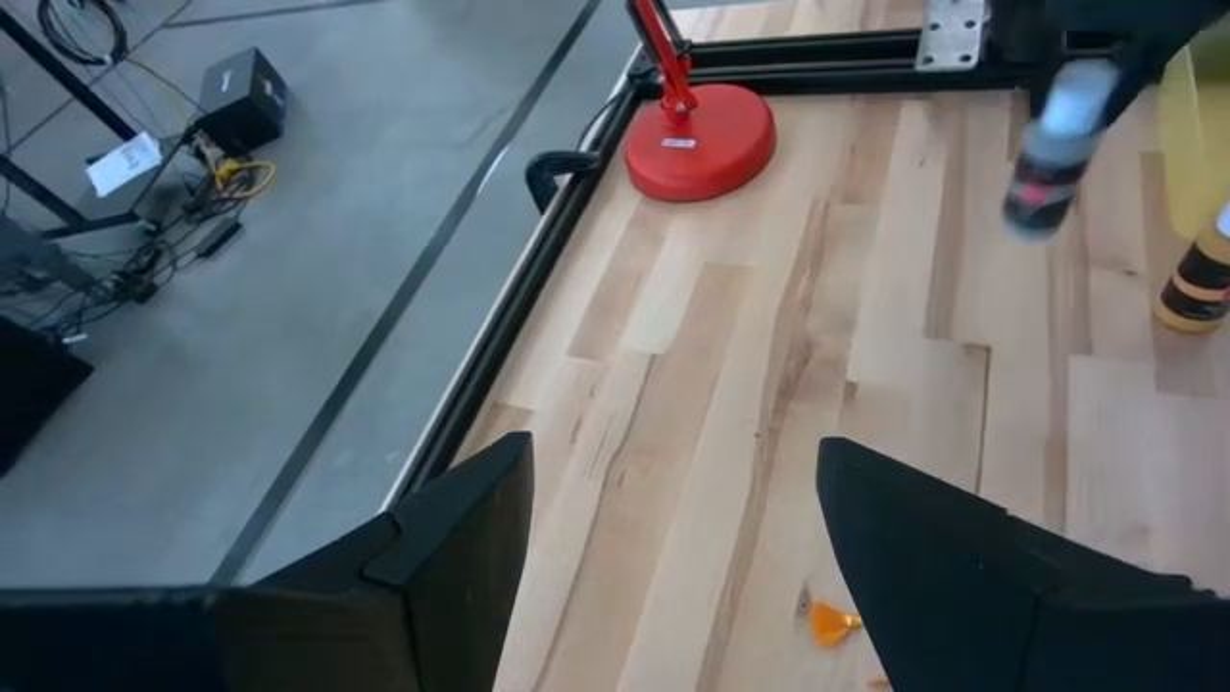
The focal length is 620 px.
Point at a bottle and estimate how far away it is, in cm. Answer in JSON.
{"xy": [1061, 135], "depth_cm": 30.8}
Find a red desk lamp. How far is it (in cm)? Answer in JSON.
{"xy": [702, 141], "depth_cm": 58.2}
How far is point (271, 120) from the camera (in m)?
2.762
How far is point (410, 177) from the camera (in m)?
2.319
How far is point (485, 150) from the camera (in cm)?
227.1
